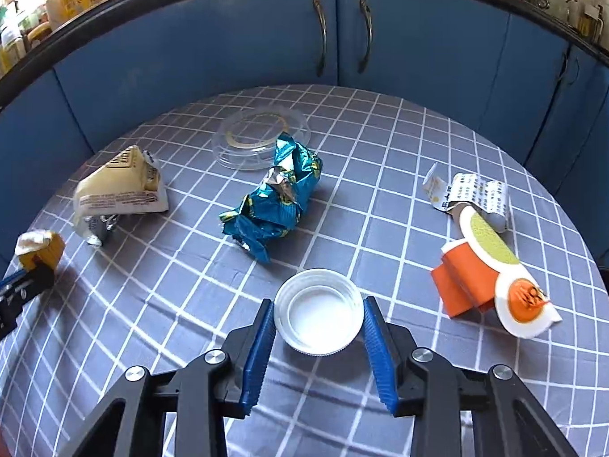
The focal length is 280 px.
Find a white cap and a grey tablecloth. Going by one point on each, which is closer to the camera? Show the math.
White cap: pixel (318, 311), depth ≈ 12.6 cm
Grey tablecloth: pixel (403, 443), depth ≈ 9.5 cm
Depths: 9.5 < 12.6
Closer: grey tablecloth
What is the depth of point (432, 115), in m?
0.25
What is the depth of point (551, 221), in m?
0.17
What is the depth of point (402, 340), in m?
0.09
